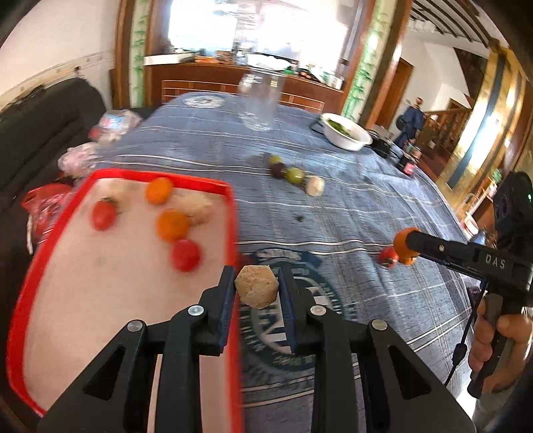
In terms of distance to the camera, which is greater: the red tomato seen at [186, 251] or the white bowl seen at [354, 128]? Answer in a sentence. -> Of the red tomato seen at [186, 251] and the white bowl seen at [354, 128], the more remote from the camera is the white bowl.
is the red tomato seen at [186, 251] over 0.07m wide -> No
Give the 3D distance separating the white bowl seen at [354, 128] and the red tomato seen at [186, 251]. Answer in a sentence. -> The white bowl seen at [354, 128] and the red tomato seen at [186, 251] are 0.576m apart.
